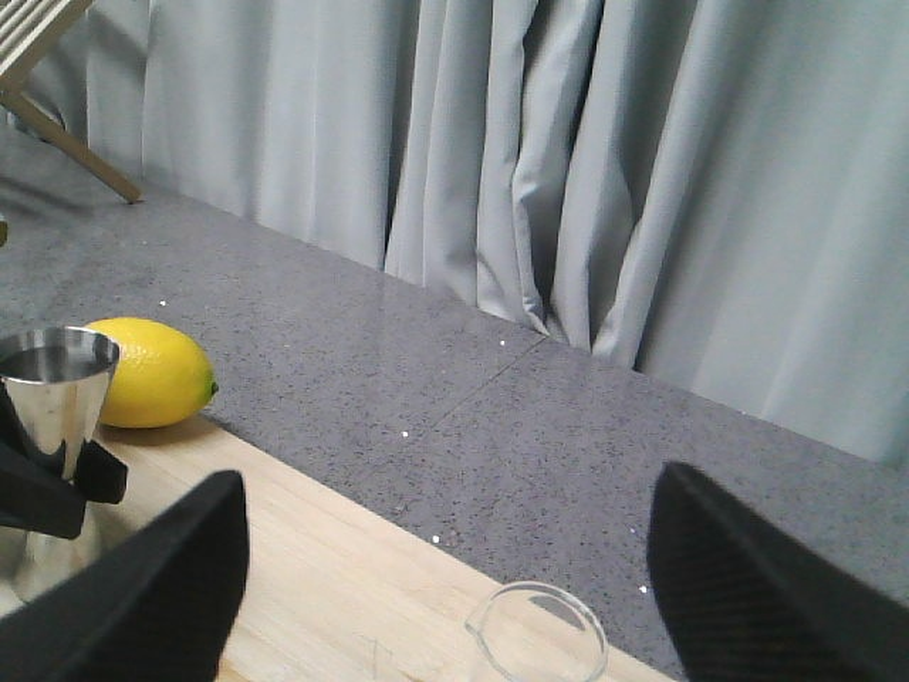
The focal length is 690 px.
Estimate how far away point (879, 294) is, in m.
0.520
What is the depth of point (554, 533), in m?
0.423
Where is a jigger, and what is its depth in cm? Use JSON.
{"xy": [50, 391], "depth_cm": 26.5}
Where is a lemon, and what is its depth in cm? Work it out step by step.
Location: (144, 372)
Edges: (145, 319), (163, 427)
Span in pixels = sqrt((163 - 145)^2 + (427 - 319)^2) = 109 px
True span: about 6.4 cm
Distance = focal length * true span / span in pixels = 690 * 6.4 / 109 = 40.5 cm
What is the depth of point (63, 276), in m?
0.632
